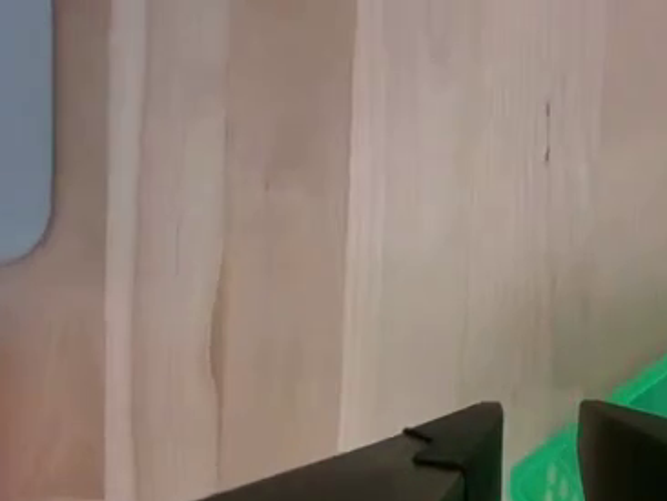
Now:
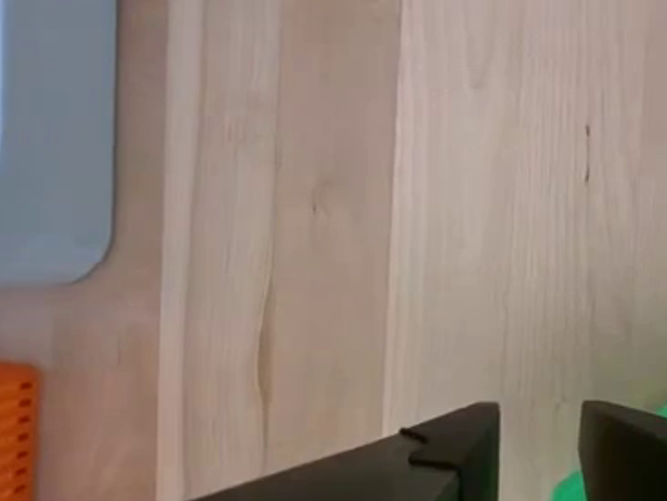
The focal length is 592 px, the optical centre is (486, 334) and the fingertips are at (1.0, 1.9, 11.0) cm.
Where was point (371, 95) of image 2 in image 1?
[327, 67]
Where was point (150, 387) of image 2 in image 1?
[96, 372]
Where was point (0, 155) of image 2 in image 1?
out of view
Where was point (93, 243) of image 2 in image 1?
[33, 220]
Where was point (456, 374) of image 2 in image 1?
[417, 358]
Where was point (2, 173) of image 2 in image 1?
out of view
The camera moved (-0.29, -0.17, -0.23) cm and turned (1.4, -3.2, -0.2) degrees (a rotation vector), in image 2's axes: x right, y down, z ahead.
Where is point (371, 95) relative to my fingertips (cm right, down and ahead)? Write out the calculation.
Match in image 1: (327, 67)
Lens distortion: small
Without the rotation = (327, 67) rotated by (-1.4, 3.2, 0.2) degrees = (364, 87)
Disparity in y = 87 - 95 = -8 px, too small to triangulate
Estimated depth ≈ 23.3 cm
Right of the camera = (x - centre x) · depth / focal length = (371 - 486) · 23.3 / 592 = -4.5 cm
Down from the camera = (y - centre y) · depth / focal length = (95 - 334) · 23.3 / 592 = -9.4 cm
Offset = (right, down, depth) - fingertips = (-4.5, -9.4, 23.3) - (1.0, 1.9, 11.0) = (-5.5, -11.3, 12.3) cm
If I closed now, would that point be between the fingertips? no
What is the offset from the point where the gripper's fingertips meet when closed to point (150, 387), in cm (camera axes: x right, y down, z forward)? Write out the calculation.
Match in image 1: (96, 372)
Lens distortion: small
Without the rotation = (96, 372) rotated by (-1.4, 3.2, 0.2) degrees = (141, 384)
Disparity in x = 141 - 150 = -9 px, too small to triangulate
Estimated depth ≈ 24.2 cm
Right of the camera ≈ -13.9 cm
Down from the camera ≈ 2.2 cm
Offset = (right, down, depth) - fingertips = (-13.9, 2.2, 24.2) - (1.0, 1.9, 11.0) = (-14.9, 0.3, 13.2) cm
If I closed now, would that point be between the fingertips? no
